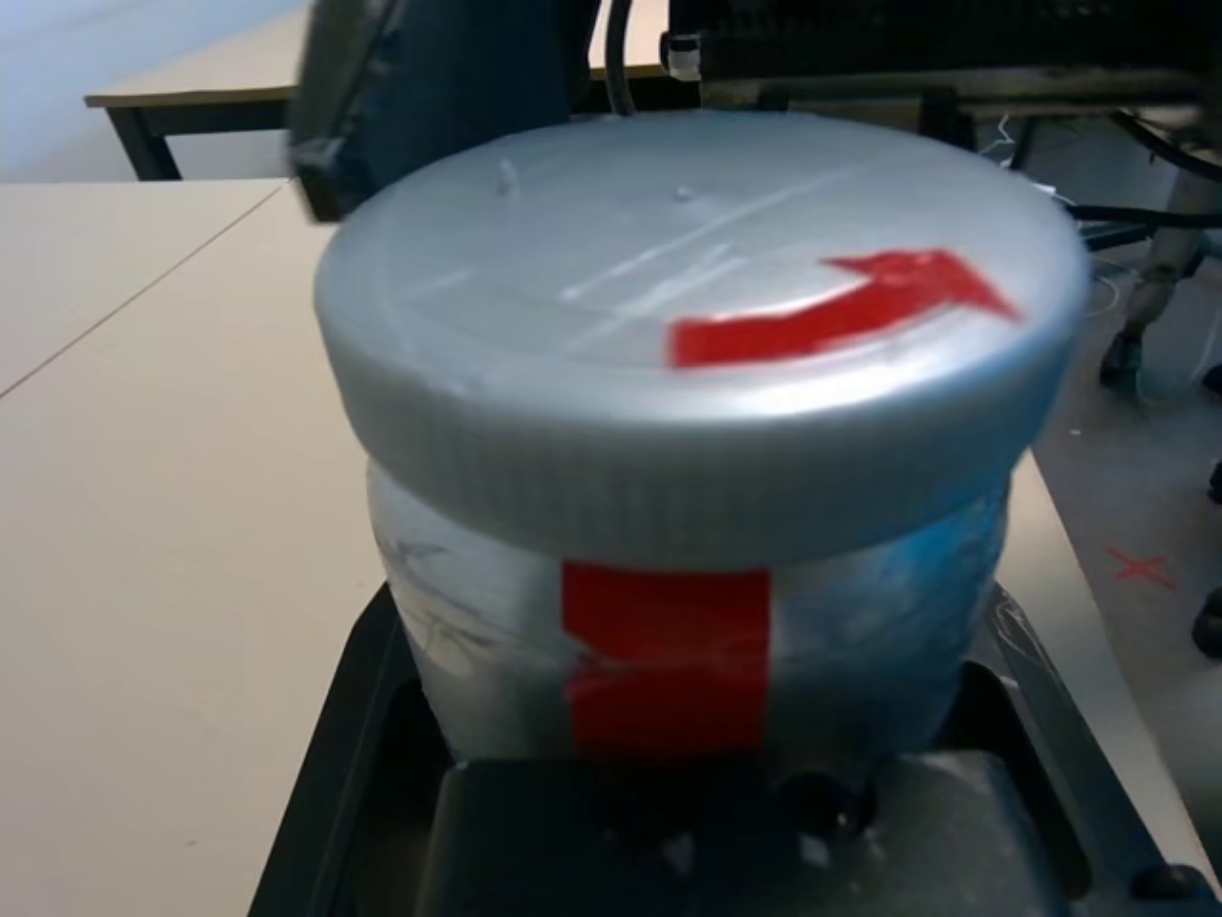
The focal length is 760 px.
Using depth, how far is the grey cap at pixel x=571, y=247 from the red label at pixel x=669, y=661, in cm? 3.6 cm.
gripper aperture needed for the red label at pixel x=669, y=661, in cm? 1.5 cm.
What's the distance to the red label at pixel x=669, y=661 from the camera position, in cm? 6.2 cm.
